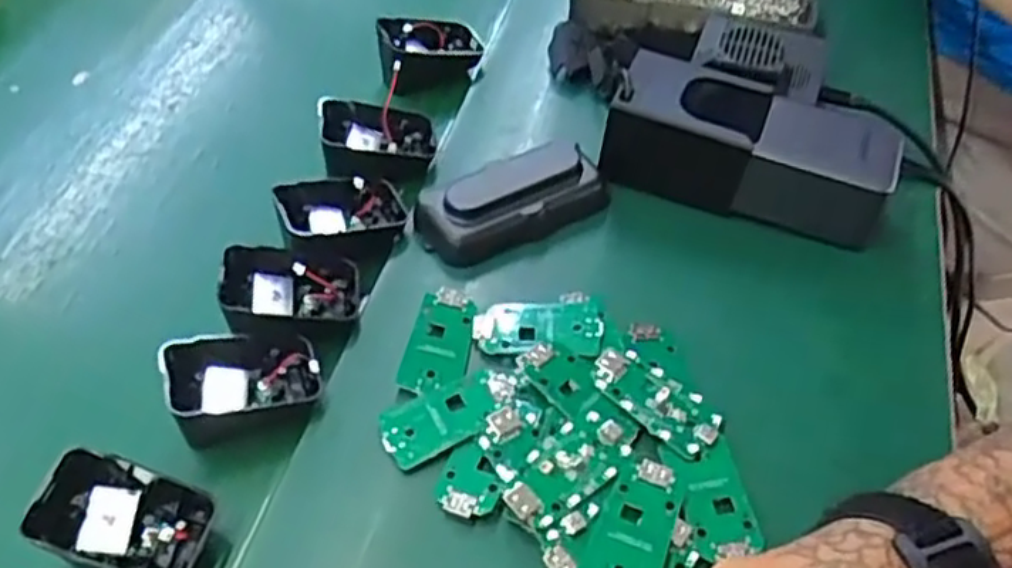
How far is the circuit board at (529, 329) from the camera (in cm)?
43.7
